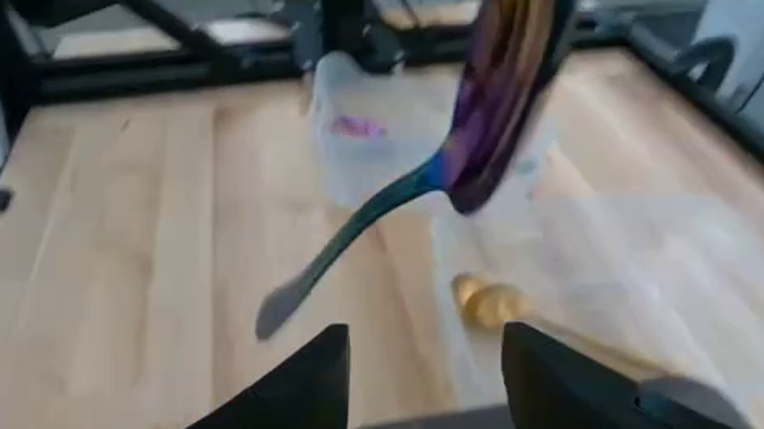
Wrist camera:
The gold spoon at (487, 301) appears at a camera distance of 372 millimetres.
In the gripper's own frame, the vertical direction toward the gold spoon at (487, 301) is down.
